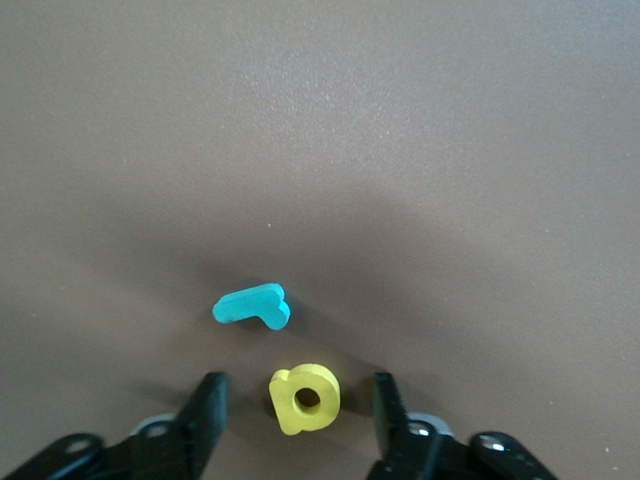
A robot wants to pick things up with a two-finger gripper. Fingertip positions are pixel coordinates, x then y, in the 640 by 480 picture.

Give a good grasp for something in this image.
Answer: [[169, 336], [336, 271]]

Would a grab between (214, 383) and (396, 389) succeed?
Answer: Yes

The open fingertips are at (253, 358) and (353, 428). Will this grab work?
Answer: Yes

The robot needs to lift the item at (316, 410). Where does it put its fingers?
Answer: [[248, 403], [367, 389]]

